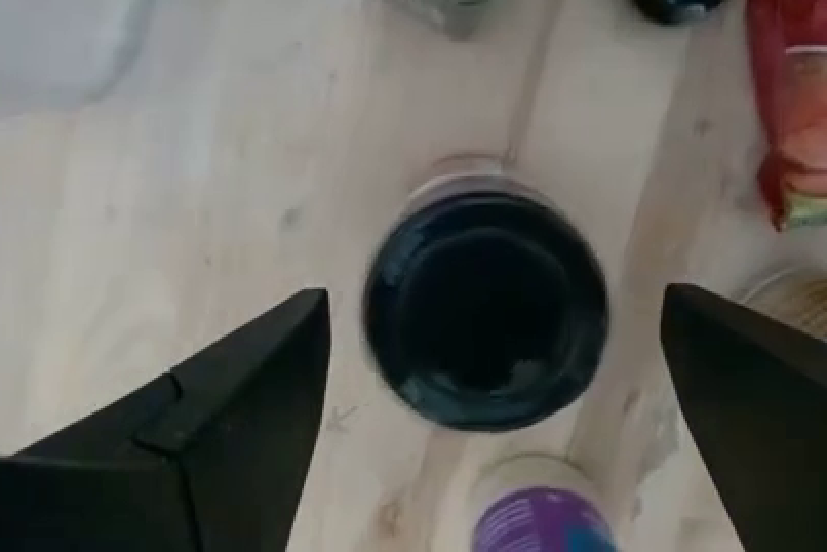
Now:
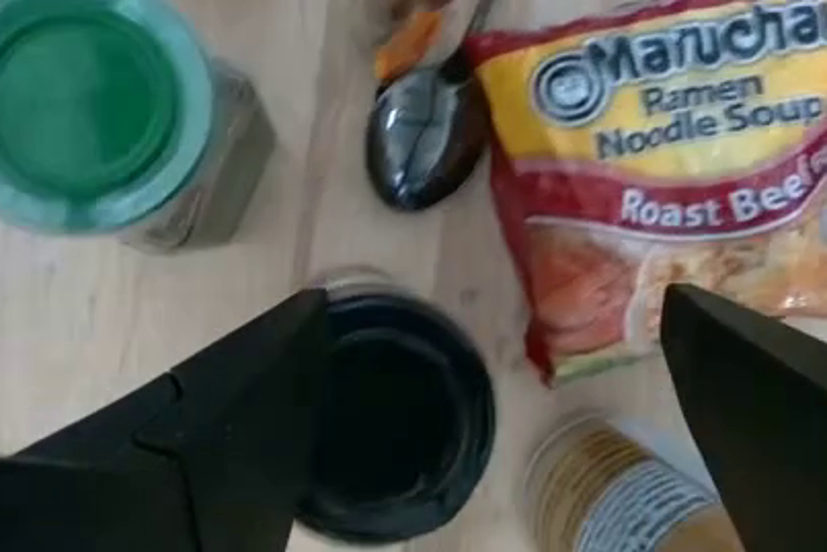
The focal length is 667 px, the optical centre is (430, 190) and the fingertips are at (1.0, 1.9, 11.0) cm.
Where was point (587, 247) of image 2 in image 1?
out of view
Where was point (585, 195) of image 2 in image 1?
out of view
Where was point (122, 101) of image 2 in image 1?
out of view
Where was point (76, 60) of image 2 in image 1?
out of view
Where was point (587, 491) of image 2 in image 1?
[823, 326]
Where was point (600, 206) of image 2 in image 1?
out of view
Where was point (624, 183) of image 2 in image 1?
out of view
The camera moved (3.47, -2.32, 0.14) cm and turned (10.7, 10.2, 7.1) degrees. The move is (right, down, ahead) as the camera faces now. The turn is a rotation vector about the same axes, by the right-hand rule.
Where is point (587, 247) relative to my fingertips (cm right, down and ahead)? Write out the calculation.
In image 1: out of view, so can't triangulate
Depth ≈ 19.7 cm
Right of the camera = (x - centre x) × depth / focal length = (587 - 430) × 19.7 / 667 = 4.6 cm
Down from the camera = (y - centre y) × depth / focal length = (247 - 190) × 19.7 / 667 = 1.7 cm
From the fingertips = (right, down, depth) - fingertips = (4.6, 1.7, 19.7) - (1.0, 1.9, 11.0) = (3.6, -0.2, 8.7) cm
If I closed now, would that point be between the fingertips? no
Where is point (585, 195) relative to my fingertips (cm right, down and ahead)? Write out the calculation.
In image 1: out of view, so can't triangulate
Depth ≈ 19.6 cm
Right of the camera = (x - centre x) × depth / focal length = (585 - 430) × 19.6 / 667 = 4.6 cm
Down from the camera = (y - centre y) × depth / focal length = (195 - 190) × 19.6 / 667 = 0.1 cm
From the fingertips = (right, down, depth) - fingertips = (4.6, 0.1, 19.6) - (1.0, 1.9, 11.0) = (3.6, -1.8, 8.6) cm
If I closed now, would that point be between the fingertips? no
